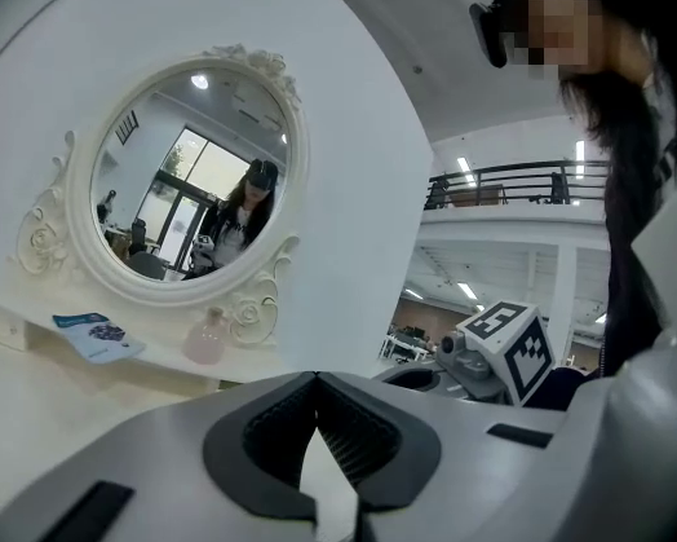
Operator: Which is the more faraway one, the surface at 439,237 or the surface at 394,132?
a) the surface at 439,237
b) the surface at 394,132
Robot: a
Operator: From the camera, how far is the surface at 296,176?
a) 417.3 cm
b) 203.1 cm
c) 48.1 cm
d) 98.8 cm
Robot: c
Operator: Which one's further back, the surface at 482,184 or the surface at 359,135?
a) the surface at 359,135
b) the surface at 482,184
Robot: b
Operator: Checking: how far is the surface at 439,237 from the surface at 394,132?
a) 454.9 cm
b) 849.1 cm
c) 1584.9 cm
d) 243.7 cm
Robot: d
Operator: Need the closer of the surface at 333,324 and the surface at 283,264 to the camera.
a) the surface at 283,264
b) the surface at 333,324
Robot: a
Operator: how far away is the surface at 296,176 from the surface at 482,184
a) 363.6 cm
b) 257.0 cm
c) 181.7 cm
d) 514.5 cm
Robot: a
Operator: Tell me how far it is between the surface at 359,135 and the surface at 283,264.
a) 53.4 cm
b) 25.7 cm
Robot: a
